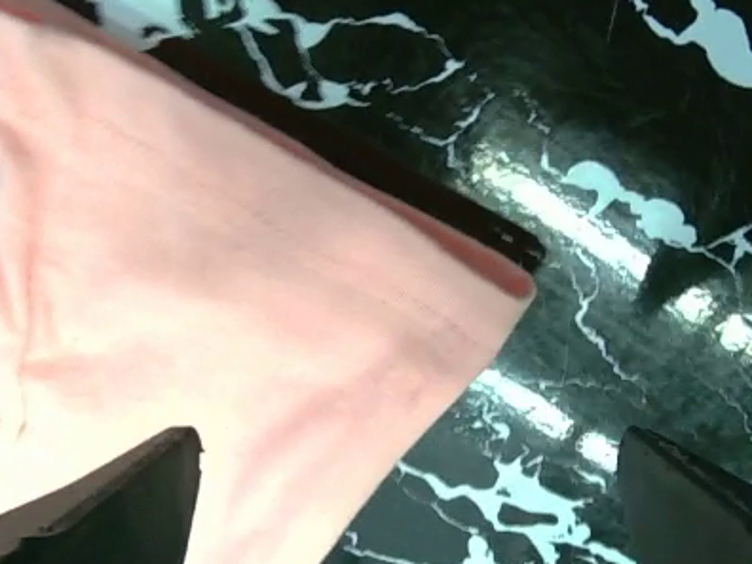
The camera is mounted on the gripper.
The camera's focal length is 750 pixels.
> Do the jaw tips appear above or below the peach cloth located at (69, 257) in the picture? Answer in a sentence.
The jaw tips appear below the peach cloth located at (69, 257) in the picture.
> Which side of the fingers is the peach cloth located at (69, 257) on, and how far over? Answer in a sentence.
The lateral shift required before the jaws line up with the peach cloth is 8.6 cm to the left.
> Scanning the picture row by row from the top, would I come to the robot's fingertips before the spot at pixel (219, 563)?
Yes.
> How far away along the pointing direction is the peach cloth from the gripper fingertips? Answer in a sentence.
In the pointing direction, the distance still to close between the jaws and the peach cloth is 5.8 cm.
